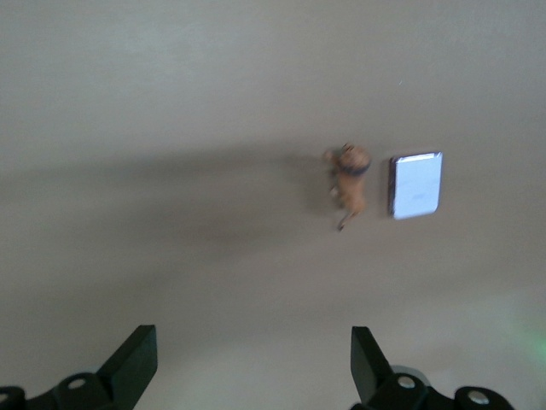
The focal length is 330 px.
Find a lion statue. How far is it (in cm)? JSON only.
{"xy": [349, 181], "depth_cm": 40.6}
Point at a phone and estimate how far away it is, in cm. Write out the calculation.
Pixel: (415, 184)
Opposite edges: (415, 155), (415, 216)
Apparent size = 216 - 155 = 61 px
Real size ~ 9.0 cm
Distance from the camera = focal length * real size / apparent size = 330 * 9.0 / 61 = 48.7 cm
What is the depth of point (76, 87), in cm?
33.9
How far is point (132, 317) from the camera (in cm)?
43.4
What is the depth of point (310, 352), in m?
0.529
